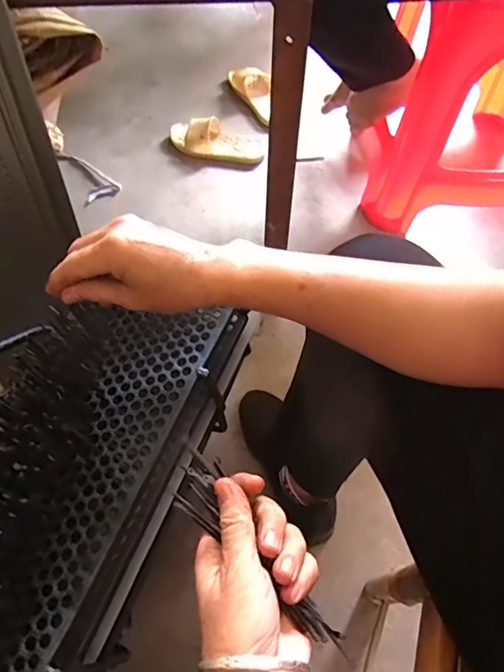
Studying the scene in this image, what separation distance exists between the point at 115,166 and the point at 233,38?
0.538 meters

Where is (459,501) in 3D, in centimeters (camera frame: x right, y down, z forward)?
(18.4, 14.7, 43.0)

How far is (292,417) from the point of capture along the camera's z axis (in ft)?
2.658

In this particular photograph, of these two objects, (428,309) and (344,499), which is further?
(344,499)

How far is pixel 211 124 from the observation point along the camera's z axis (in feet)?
3.819

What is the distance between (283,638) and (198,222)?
905mm

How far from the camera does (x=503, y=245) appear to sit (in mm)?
1082

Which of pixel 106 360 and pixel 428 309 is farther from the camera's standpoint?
pixel 106 360

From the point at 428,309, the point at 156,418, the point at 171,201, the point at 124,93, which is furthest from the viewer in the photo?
the point at 124,93

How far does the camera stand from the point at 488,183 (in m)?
0.930

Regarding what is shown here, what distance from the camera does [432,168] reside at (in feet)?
3.140

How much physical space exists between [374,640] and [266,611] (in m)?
0.501

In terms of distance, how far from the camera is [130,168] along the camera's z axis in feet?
3.669

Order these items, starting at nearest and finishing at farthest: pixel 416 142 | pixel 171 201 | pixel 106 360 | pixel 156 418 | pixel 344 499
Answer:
pixel 156 418
pixel 106 360
pixel 344 499
pixel 416 142
pixel 171 201

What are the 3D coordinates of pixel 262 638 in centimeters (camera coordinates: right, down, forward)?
(0.6, 16.1, 25.8)

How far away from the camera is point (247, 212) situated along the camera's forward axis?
3.537 feet

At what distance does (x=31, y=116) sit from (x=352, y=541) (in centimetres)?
70.7

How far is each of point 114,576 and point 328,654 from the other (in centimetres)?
44.7

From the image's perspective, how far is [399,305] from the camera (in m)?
0.332

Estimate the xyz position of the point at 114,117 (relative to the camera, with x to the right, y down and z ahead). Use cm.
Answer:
(-34.8, -55.4, 123.2)

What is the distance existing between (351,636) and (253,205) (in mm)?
830

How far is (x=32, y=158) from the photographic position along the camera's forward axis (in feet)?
1.691

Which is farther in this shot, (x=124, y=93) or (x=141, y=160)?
(x=124, y=93)
